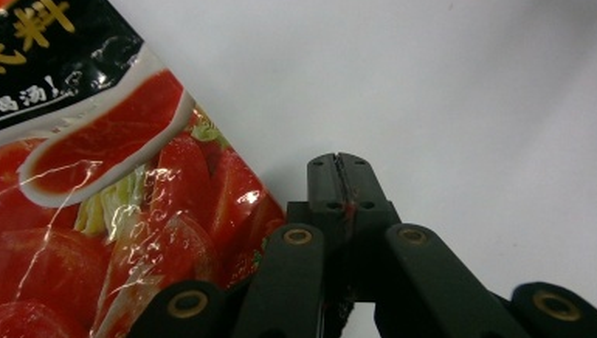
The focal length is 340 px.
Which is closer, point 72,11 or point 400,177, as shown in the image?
point 72,11

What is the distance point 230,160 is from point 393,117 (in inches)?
3.13

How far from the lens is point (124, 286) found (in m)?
0.077

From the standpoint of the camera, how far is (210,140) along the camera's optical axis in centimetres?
9.7

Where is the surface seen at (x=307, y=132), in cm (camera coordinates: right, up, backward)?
(0.4, 1.5, -13.6)

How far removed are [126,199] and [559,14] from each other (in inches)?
8.89

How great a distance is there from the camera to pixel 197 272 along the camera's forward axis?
82 millimetres

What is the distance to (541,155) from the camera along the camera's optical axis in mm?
151

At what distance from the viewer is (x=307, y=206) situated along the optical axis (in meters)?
0.084

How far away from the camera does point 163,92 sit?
0.320ft

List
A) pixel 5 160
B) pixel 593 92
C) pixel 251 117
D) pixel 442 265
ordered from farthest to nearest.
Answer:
pixel 593 92 > pixel 251 117 > pixel 5 160 > pixel 442 265

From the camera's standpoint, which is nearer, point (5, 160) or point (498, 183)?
point (5, 160)

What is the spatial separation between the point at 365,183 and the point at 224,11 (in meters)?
0.103

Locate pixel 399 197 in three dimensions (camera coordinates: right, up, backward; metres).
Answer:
(0.040, -0.011, -0.134)

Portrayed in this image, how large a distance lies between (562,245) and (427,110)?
0.081 metres

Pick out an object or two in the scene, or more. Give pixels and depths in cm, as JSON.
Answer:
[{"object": "packet", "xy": [115, 211], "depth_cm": 8.3}]

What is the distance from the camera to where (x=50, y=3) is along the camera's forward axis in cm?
9.6

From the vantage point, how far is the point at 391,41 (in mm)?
155
